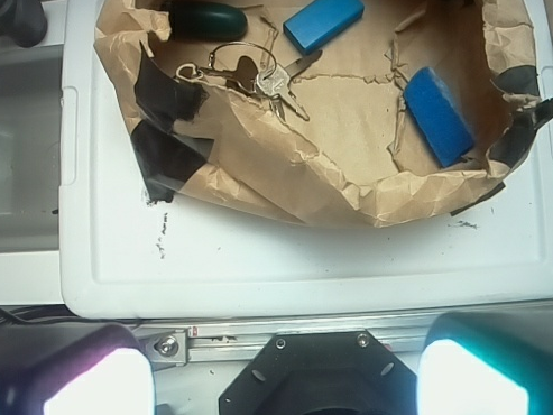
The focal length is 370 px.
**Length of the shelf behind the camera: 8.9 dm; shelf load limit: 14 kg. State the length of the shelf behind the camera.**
8.9 dm

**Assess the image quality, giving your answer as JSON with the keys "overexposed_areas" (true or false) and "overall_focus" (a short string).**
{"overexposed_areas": true, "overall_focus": "fairly clear, slightly soft"}

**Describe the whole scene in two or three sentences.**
An open, crumpled brown paper bag with black patches sits on a white plastic surface, holding some keys on a ring, two blue blocks and a dark green rounded object. Below it are a metal rail and a black gripper part, with two brightly glowing shapes at the bottom corners.

**Report the depth value at pixel [434, 245]. (in cm) Answer in a sentence.**
The estimated depth of pixel [434, 245] from the camera is 30.4 cm.

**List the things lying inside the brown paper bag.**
Keys on a ring, two blue blocks, a dark green object

**the depth at the white plastic lid at [303, 266], in cm? Answer in a sentence.**
From where the picture was taken, the white plastic lid at [303, 266] is about 30.2 cm away.

**Check whether pixel [186, 129] lies at a greater depth than pixel [472, 114]. (yes/no)**
no

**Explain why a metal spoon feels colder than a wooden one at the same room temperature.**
Metal conducts heat away from your hand faster than wood does.

